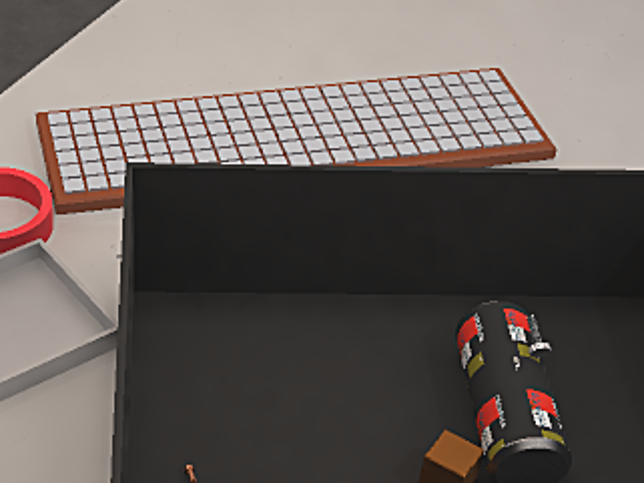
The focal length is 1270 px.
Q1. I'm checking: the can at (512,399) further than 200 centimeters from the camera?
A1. no

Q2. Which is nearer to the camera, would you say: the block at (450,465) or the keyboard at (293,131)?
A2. the block

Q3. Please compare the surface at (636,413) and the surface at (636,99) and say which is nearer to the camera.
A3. the surface at (636,413)

